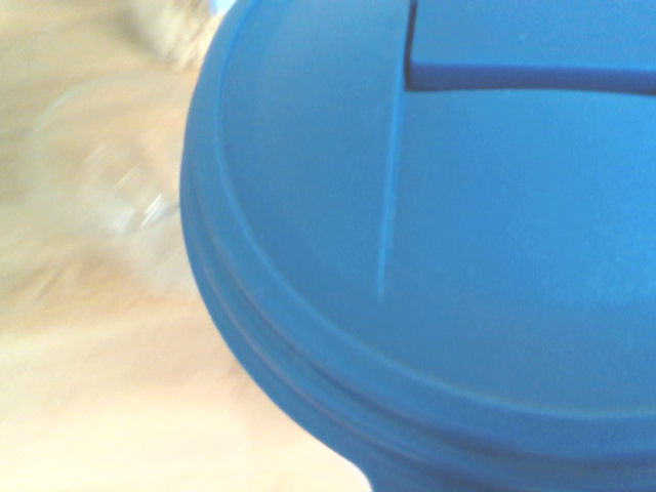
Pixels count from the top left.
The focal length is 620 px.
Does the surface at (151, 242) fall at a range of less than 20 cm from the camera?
No.
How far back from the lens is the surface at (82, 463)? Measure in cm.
Roughly 35.7 cm.
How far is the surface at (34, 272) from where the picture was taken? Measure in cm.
I'd estimate 39.7 cm.
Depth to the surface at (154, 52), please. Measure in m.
Close to 0.464 m.
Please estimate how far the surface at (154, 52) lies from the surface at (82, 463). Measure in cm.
They're about 28.7 cm apart.
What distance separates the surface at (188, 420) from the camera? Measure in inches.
Depth: 14.5 in.
